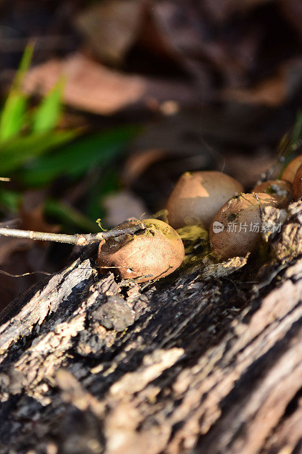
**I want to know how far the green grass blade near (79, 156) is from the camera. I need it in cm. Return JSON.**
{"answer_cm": 24.2}

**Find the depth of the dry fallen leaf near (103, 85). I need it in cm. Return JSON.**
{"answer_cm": 24.7}

